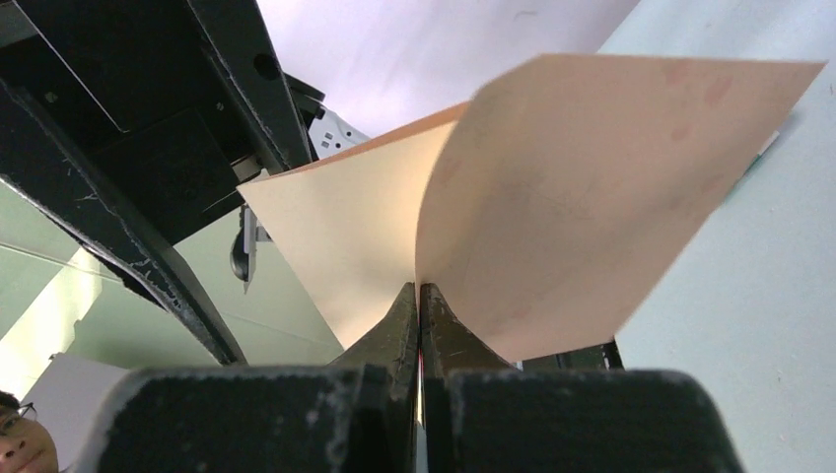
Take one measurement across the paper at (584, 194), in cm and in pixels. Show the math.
Actual size ~ 17.1 cm
Endpoints: (319, 309), (793, 104)
Apparent size = sqrt((793 - 319)**2 + (309 - 104)**2) = 516 px
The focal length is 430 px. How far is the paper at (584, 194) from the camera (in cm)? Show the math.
Depth = focal length * actual size / apparent size = 430 * 17.1 / 516 = 14.3 cm
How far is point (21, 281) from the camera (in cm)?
157.8
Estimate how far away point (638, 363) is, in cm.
38.6
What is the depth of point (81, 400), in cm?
168.7
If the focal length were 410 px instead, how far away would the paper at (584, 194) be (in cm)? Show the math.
Depth = focal length * actual size / apparent size = 410 * 17.1 / 516 = 13.6 cm
